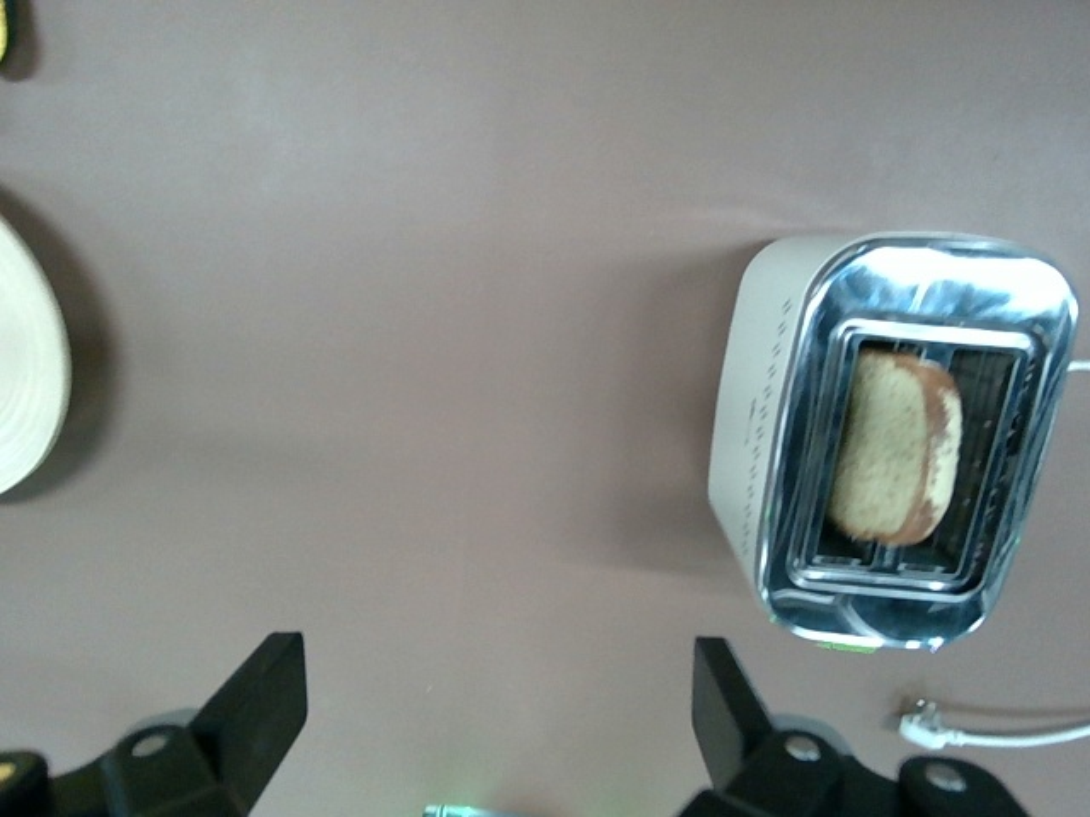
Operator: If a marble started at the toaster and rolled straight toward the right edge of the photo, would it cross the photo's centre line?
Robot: no
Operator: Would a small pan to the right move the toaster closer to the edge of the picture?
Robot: no
